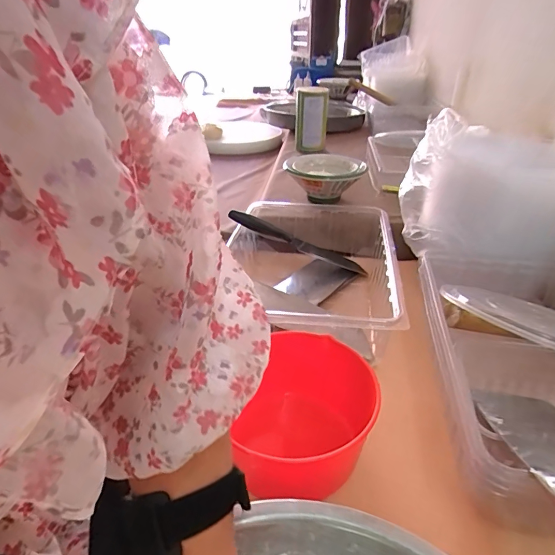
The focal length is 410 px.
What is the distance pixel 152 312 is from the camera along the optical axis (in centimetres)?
21.5

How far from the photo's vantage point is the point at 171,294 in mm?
215

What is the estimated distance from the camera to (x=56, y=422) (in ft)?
0.430

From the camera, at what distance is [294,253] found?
0.878 m

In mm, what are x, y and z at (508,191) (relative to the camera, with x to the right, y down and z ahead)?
(329, -123, 586)

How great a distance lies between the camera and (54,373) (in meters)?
0.123

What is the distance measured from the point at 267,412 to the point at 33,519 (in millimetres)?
329

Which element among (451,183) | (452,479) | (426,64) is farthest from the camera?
(426,64)

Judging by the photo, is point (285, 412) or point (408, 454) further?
point (285, 412)

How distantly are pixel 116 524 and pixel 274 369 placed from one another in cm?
29.2

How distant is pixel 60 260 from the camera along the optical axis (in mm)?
122

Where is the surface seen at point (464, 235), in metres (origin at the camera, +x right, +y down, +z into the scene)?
(0.294, -0.066, 0.644)

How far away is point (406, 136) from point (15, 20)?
1.228 meters

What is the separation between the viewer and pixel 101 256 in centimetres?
11.1

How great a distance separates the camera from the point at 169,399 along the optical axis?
191 millimetres

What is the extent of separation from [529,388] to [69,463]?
56.2 cm

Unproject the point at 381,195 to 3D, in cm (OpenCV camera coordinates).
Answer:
(26.1, -20.4, 102.9)

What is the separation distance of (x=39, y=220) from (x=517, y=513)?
0.463 meters

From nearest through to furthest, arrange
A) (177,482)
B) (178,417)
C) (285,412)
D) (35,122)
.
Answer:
(35,122), (178,417), (177,482), (285,412)

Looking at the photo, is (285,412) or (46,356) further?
(285,412)

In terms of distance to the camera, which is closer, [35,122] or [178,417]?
[35,122]

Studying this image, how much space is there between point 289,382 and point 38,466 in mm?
408

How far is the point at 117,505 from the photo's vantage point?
0.258 m
